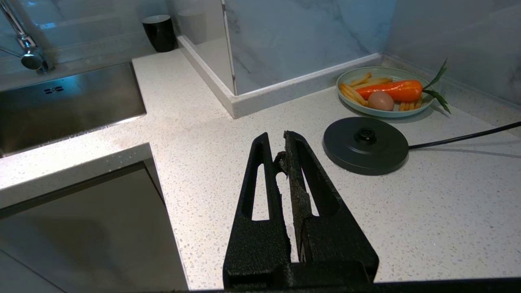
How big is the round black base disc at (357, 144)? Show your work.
Real size ≈ 13.3 cm
Opposite edges: (323, 140), (408, 151)
Size in pixels = √((408 - 323)² + (151 - 140)²) = 86 px
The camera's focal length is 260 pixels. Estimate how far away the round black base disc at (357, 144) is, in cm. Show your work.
Distance from the camera = focal length · real size / size in pixels = 260 · 13.3 / 86 = 40.2 cm
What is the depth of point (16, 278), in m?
0.568
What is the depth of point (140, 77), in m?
0.725
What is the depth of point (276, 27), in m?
0.483
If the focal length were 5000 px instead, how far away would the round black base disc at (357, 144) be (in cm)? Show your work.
Distance from the camera = focal length · real size / size in pixels = 5000 · 13.3 / 86 = 773.3 cm
